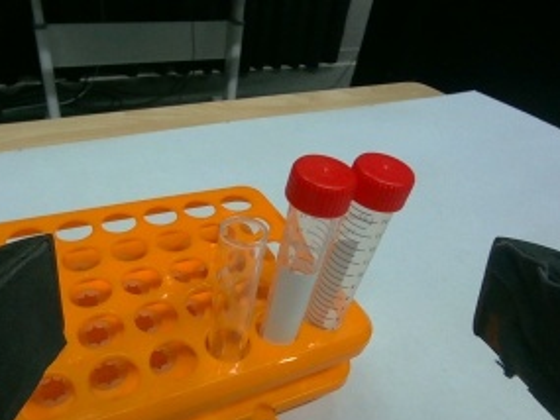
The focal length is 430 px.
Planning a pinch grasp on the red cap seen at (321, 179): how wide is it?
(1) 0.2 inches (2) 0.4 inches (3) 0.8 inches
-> 3
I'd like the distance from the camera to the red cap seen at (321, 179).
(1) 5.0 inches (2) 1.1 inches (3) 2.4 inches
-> 1
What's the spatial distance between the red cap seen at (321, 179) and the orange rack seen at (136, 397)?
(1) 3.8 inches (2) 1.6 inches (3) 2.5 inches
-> 1
